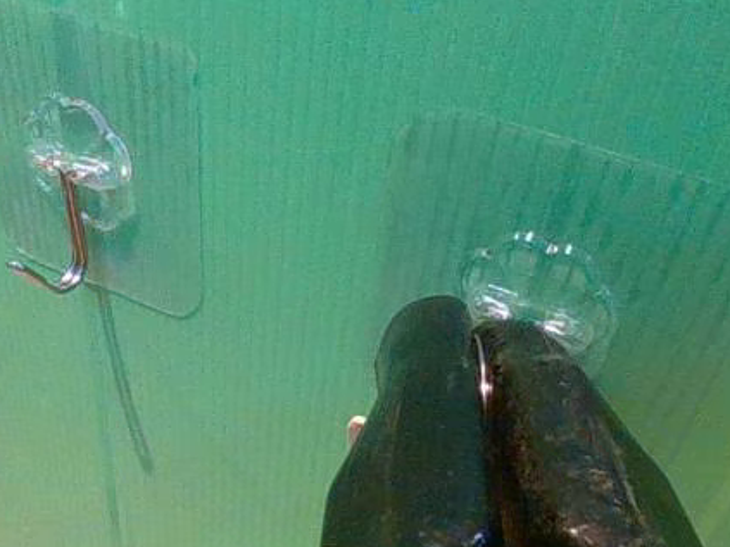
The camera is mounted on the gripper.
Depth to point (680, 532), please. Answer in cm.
6.4 centimetres
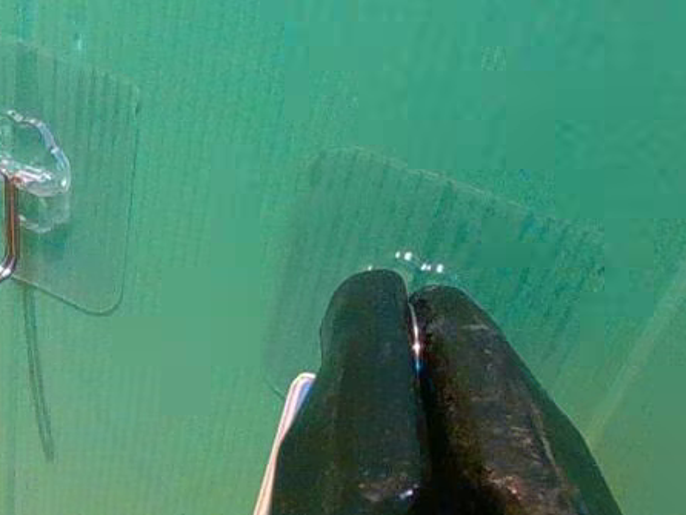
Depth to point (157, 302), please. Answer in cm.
14.7 centimetres
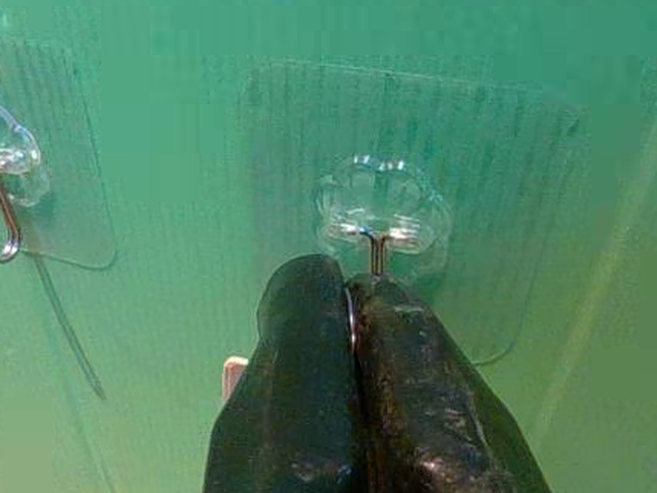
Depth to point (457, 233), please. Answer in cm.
11.6 centimetres
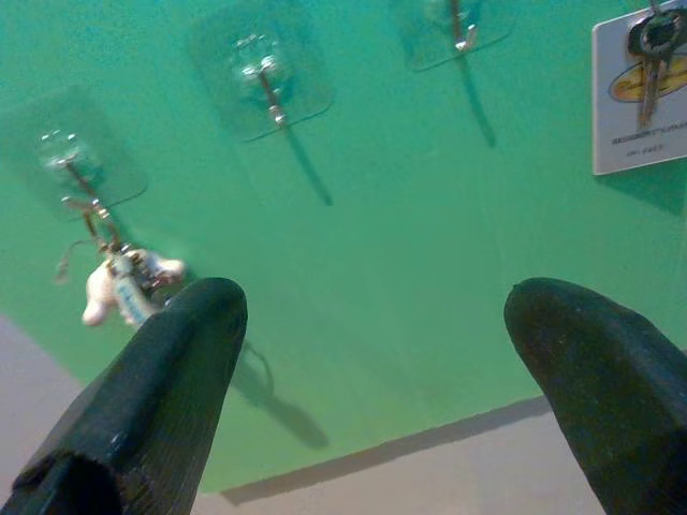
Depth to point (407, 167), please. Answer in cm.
21.5 centimetres
